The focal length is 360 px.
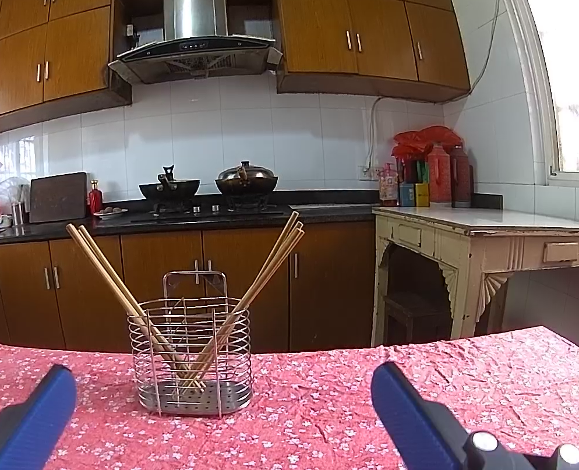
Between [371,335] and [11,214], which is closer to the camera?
[371,335]

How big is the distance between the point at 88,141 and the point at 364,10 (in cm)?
174.8

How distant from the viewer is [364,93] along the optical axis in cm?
199.4

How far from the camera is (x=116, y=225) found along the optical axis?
1.441m

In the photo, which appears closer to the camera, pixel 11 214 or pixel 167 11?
pixel 167 11

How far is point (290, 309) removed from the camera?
1562 mm

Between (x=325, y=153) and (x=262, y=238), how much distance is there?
2.630 feet

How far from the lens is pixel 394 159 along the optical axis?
2.074 m

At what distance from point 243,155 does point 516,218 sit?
144.6 cm

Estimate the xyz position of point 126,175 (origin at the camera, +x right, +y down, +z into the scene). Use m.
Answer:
(-0.925, -0.361, 1.902)

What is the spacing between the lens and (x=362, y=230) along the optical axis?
1.555 m

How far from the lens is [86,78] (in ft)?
4.845

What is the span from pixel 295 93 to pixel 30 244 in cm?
163.6

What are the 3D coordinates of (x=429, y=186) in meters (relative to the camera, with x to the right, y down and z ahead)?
(0.771, -0.272, 1.855)

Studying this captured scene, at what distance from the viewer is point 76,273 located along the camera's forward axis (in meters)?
1.402

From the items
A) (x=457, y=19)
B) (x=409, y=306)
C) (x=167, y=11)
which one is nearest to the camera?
(x=409, y=306)

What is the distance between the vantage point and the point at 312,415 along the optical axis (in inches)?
14.86
